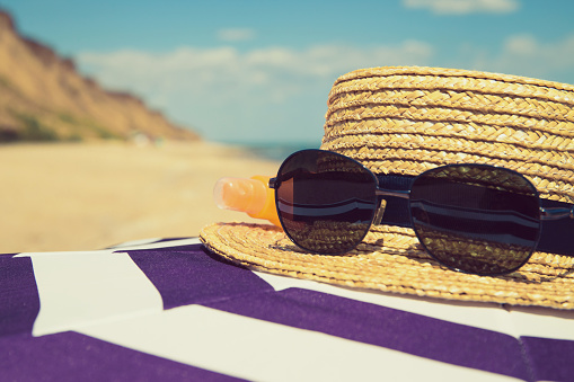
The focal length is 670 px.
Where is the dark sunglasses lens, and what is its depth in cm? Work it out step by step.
Position in the image: (476, 218)
Opposite edges: (411, 197), (538, 236)
Apparent span = √((538 − 411)² + (236 − 197)²) = 133 px
True span ≈ 5.6 cm
Distance from the camera = focal length × true span ÷ apparent span = 670 × 5.6 ÷ 133 = 28.2 cm
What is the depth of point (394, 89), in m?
0.306
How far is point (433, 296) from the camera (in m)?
0.257
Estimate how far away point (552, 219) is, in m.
0.274
